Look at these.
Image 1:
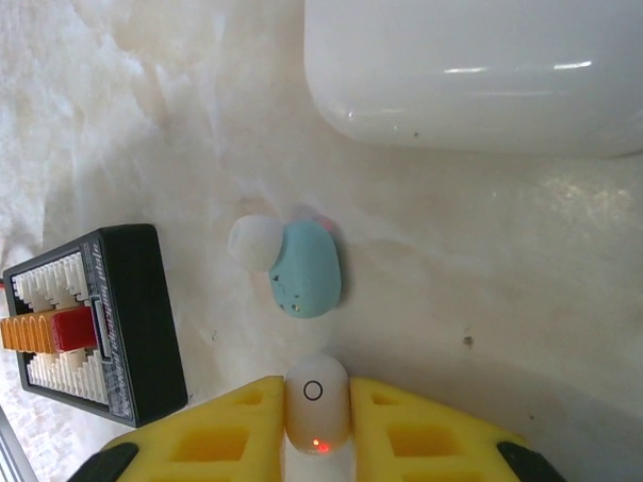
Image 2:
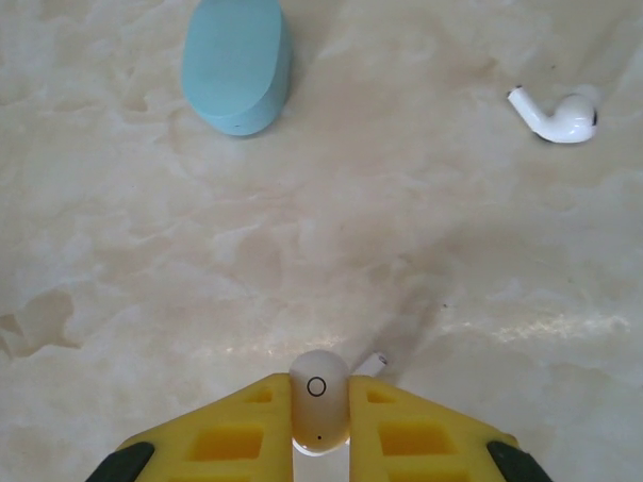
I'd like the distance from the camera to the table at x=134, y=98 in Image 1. 14.7 cm.
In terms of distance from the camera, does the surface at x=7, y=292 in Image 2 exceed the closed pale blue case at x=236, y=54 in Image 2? Yes.
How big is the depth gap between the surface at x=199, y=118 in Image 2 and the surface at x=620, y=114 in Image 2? 3.2 cm.
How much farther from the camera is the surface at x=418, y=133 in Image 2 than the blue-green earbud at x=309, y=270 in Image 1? 8.1 cm.
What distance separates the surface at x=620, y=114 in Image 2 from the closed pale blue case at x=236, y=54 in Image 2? 14.5 cm.
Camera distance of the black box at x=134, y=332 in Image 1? 13.8 cm.
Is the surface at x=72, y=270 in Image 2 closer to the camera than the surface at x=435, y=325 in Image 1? No.
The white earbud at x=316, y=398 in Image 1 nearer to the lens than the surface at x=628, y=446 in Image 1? No.
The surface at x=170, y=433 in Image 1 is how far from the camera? 6.6 cm.
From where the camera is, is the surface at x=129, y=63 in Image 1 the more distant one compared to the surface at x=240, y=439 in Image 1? Yes.
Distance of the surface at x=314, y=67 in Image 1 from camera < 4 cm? No.
